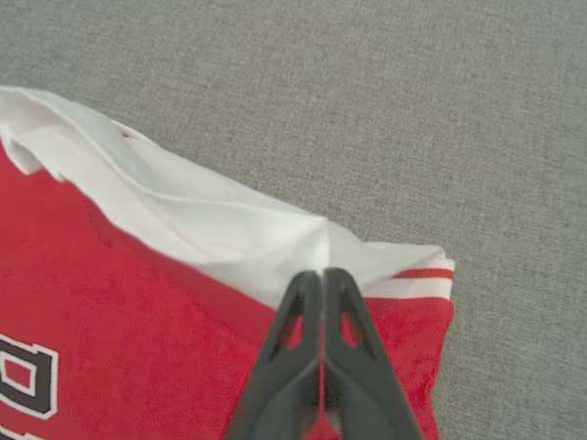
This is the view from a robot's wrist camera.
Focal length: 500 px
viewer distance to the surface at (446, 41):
244 mm
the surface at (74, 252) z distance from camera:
201 mm
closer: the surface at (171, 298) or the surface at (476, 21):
the surface at (171, 298)
